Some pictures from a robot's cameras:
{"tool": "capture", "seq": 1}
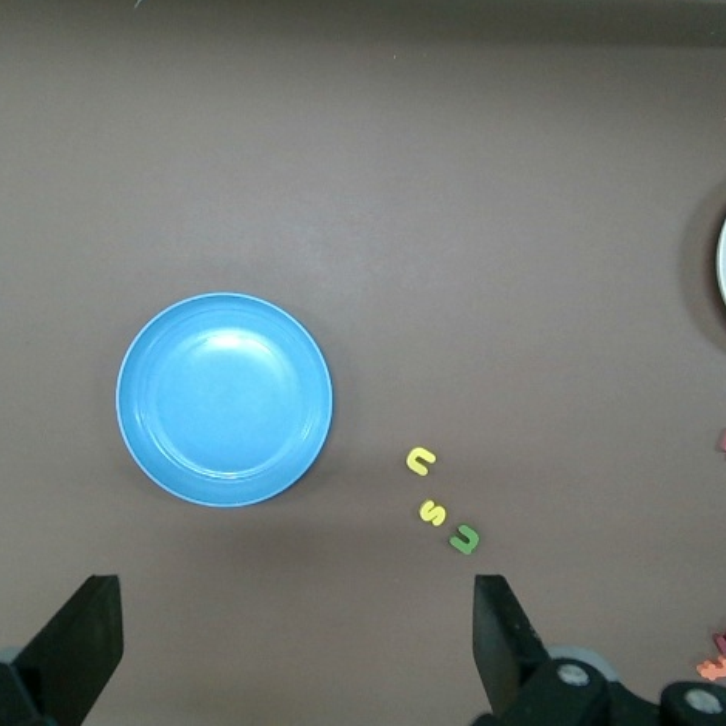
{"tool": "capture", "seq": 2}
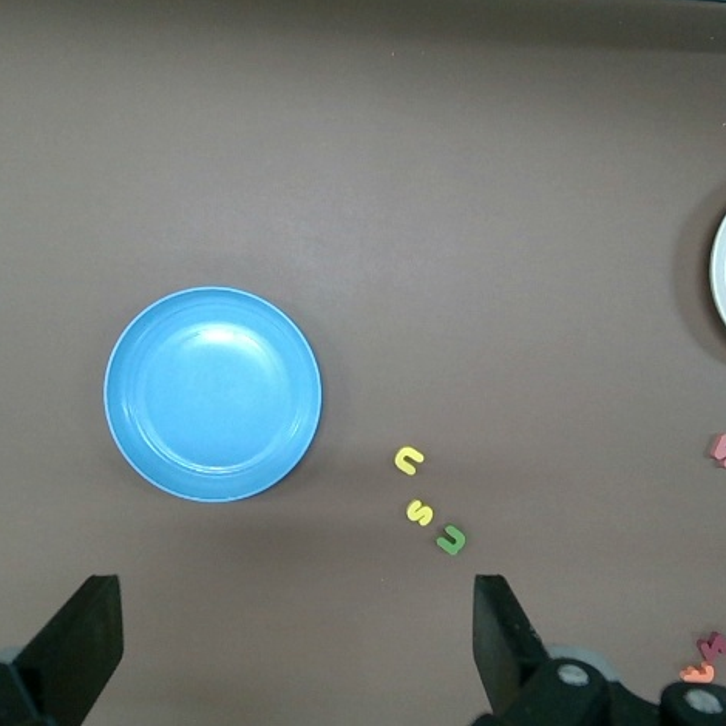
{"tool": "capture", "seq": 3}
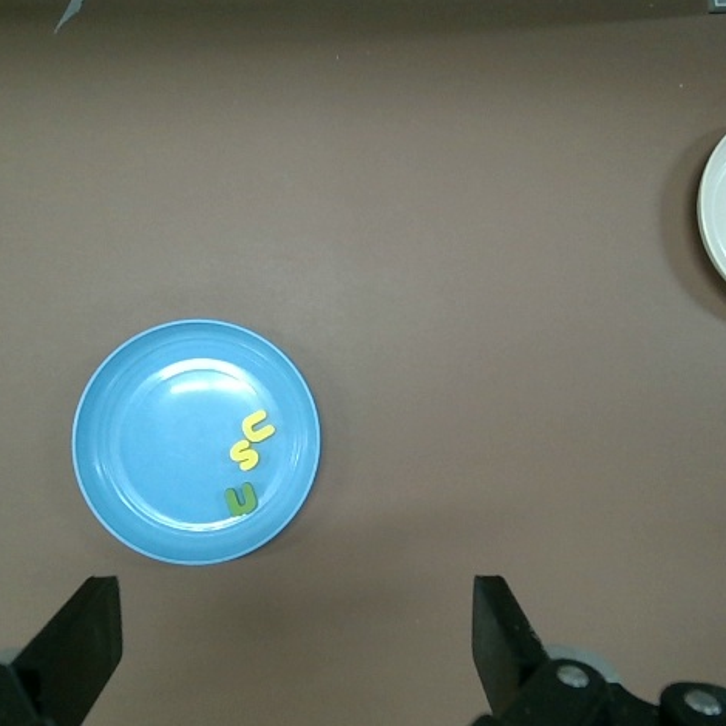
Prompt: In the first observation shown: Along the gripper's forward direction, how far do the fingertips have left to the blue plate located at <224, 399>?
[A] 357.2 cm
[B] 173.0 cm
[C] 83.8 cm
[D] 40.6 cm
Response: D

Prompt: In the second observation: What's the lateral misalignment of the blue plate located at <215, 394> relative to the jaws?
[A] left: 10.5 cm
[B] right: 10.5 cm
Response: A

